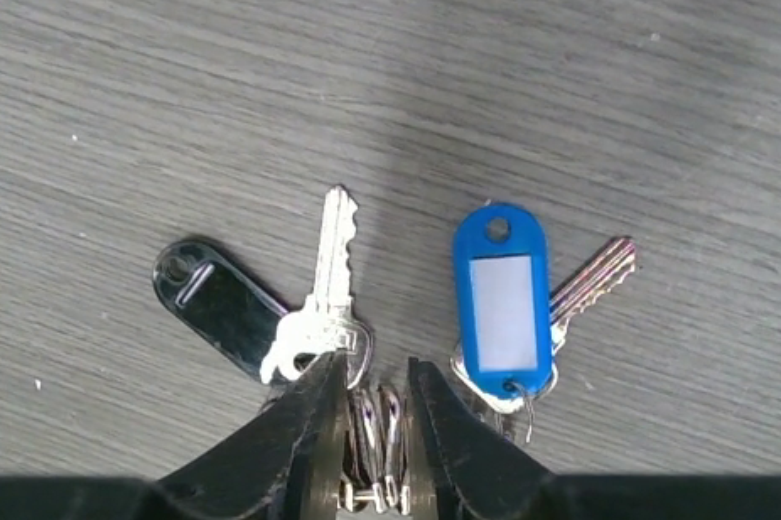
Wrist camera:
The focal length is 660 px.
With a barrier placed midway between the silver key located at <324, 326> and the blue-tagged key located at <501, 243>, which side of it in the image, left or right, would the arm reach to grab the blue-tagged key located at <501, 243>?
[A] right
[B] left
A
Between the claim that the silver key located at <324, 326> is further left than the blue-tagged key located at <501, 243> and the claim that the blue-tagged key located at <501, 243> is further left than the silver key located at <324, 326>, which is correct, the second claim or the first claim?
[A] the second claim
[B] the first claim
B
